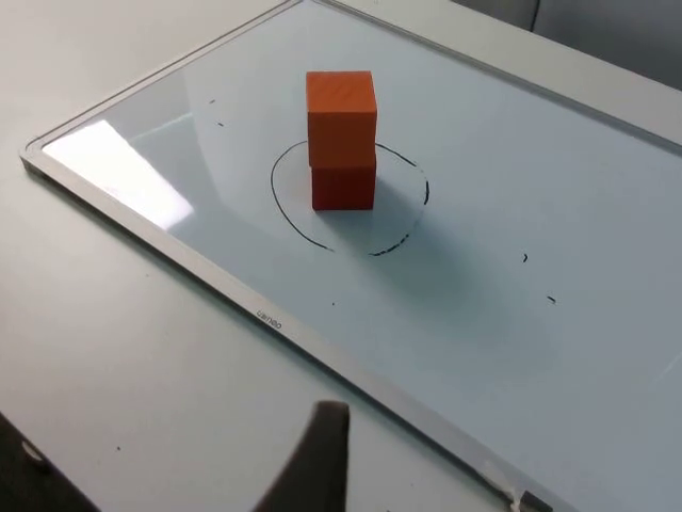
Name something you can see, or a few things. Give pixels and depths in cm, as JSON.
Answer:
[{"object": "orange cube", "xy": [341, 115], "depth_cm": 45.6}, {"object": "red cube", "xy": [343, 186], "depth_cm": 50.9}]

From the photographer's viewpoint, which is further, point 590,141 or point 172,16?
point 172,16

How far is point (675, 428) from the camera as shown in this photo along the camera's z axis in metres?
0.419

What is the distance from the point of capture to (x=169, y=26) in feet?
2.392

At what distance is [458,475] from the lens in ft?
1.302

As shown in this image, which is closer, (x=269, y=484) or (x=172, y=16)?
(x=269, y=484)

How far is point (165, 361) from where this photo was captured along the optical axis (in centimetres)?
44.4

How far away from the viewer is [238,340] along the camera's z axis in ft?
1.499

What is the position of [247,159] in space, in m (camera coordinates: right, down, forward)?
(-0.081, -0.102, 0.574)

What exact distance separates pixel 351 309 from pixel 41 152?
319 millimetres

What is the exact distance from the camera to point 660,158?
0.598 m

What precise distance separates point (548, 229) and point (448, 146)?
125mm

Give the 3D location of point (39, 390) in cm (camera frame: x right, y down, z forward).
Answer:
(-19.5, 7.6, 42.8)

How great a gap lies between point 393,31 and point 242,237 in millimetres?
354

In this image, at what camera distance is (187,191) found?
546 mm

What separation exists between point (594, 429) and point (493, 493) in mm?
81

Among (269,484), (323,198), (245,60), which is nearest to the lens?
(269,484)

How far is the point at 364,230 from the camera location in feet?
1.705
